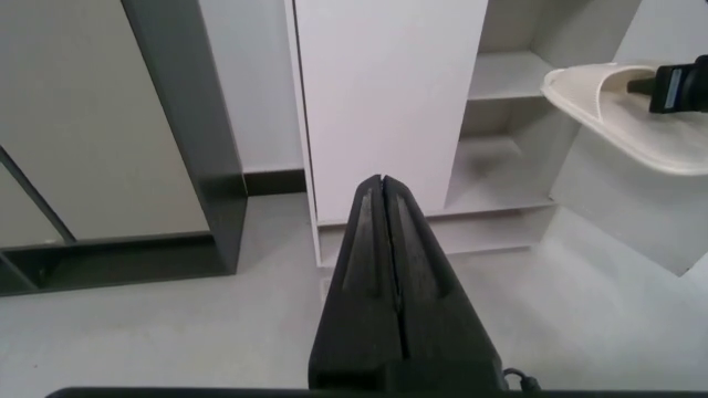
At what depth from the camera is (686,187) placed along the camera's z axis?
532 millimetres

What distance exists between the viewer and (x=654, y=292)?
29.98 inches

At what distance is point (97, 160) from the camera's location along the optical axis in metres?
0.563

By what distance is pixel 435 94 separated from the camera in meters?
0.553

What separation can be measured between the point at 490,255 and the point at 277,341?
1.670 feet

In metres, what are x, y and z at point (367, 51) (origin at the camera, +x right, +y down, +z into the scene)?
(0.021, -0.211, 0.497)

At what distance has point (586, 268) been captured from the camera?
807 mm

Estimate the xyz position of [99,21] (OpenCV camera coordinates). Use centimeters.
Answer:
(-31.2, -22.4, 43.8)

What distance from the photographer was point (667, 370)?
649 millimetres

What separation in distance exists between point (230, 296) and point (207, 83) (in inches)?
17.09

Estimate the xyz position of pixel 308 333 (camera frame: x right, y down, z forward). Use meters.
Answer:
(-0.085, 0.247, 0.687)

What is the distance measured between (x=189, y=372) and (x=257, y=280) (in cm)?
21.5

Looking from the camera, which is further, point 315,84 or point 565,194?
point 565,194

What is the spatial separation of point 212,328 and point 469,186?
1.973 feet

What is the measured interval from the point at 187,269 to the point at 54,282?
27.2cm

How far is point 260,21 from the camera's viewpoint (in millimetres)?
710

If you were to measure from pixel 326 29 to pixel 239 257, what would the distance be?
0.553 m

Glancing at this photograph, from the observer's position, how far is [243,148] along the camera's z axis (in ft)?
2.949

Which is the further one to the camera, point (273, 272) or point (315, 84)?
point (273, 272)

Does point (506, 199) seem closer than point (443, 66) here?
No

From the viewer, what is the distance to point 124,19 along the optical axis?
1.448 ft
